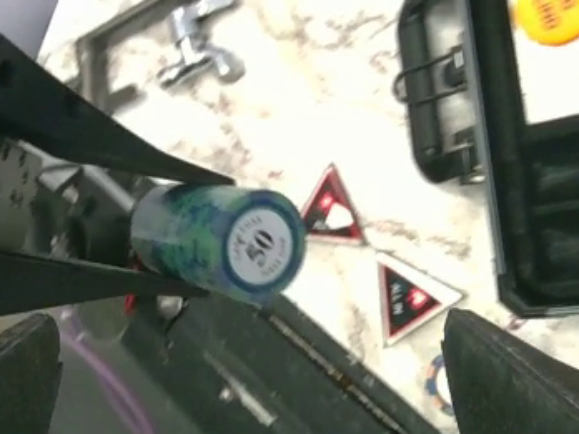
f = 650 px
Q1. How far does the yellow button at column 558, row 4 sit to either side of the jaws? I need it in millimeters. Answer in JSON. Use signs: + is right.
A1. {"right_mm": 174}

